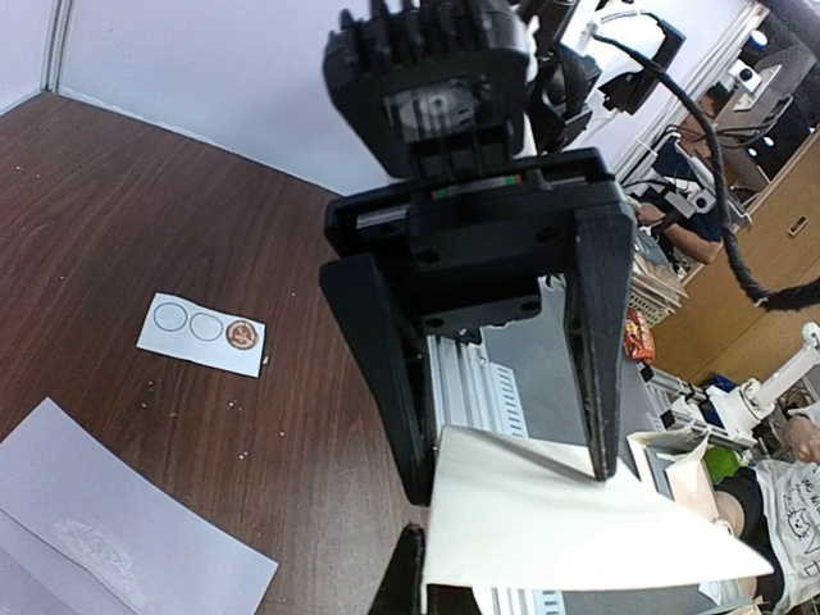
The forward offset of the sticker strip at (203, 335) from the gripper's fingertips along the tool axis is 26.0cm.
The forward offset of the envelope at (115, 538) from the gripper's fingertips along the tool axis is 6.9cm.
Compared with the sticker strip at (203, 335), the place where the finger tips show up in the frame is lower.
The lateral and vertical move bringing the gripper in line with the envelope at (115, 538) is 20.6cm left and 13.4cm down.
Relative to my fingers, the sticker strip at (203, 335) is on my left.
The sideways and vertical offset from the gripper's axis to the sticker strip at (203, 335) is 20.4cm left and 7.5cm down.
